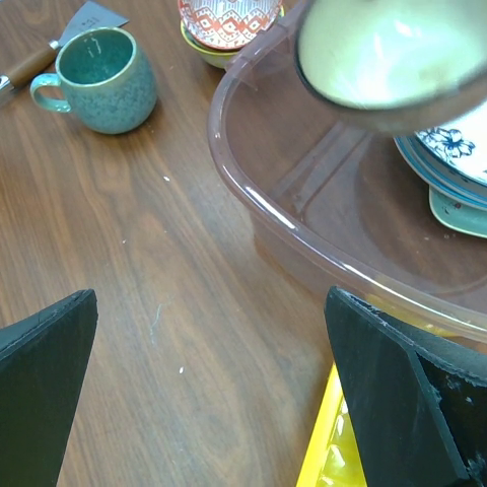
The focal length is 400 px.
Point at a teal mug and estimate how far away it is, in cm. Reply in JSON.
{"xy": [116, 96], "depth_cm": 42.9}
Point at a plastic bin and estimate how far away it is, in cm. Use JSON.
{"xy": [337, 203], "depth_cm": 42.0}
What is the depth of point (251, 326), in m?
0.381
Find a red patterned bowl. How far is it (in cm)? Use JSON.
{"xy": [221, 24], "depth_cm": 48.4}
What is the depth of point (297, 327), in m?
0.375
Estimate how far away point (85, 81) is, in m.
0.475
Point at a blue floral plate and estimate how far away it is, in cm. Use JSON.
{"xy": [483, 144], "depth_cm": 34.3}
